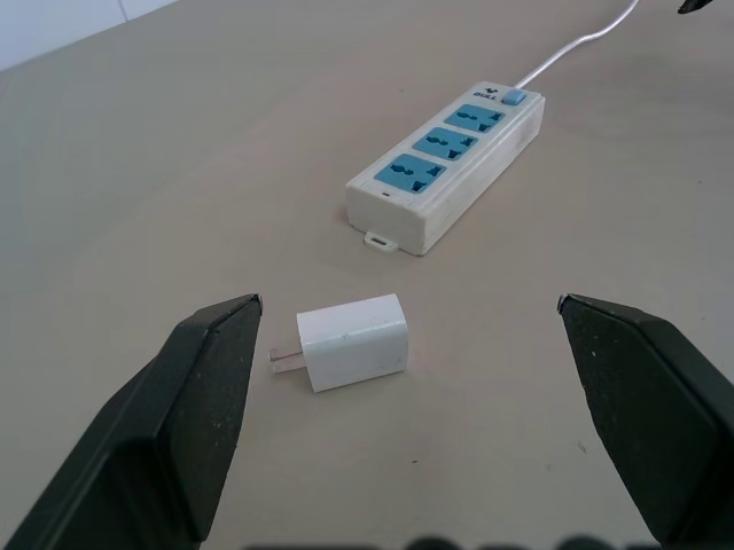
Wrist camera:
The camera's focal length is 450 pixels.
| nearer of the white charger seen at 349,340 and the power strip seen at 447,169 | The white charger |
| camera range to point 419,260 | 11 inches |
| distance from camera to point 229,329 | 3 inches |
